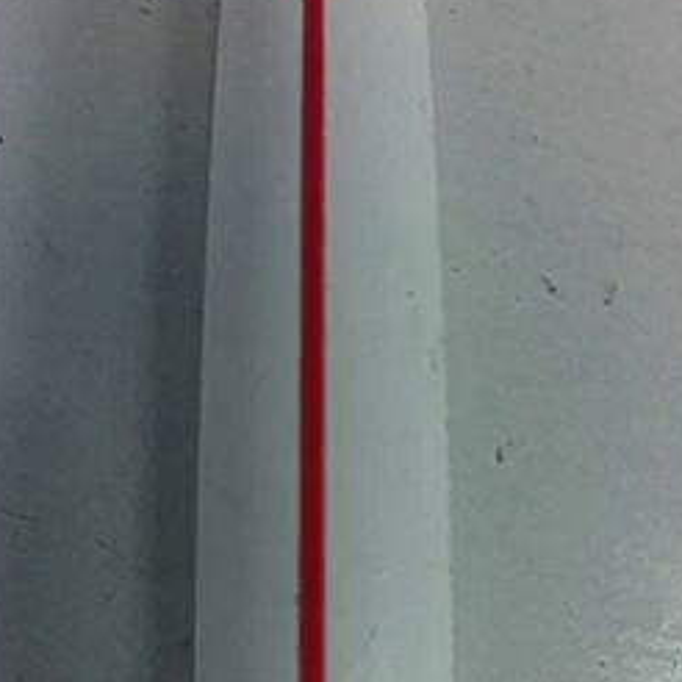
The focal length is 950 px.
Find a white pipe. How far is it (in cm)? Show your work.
Pixel: (389, 569)
Opposite edges: (203, 446), (444, 446)
Size in pixels = 444 - 203 = 241 px
True size ≈ 2.7 cm
Distance from the camera = focal length * true size / size in pixels = 950 * 2.7 / 241 = 10.6 cm
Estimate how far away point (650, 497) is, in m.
0.104
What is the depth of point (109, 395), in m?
0.111
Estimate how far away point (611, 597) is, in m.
0.101
